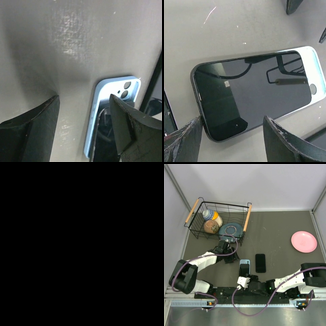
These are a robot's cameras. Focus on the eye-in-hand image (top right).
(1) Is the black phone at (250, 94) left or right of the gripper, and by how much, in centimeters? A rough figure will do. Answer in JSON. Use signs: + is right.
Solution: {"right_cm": 2}
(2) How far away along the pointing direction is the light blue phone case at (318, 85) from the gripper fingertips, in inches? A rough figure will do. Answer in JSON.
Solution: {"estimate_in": 4}
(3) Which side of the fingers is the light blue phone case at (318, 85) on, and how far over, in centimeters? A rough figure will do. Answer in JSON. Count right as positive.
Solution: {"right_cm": 12}
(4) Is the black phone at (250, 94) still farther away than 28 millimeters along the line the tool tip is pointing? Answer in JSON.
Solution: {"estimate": true}
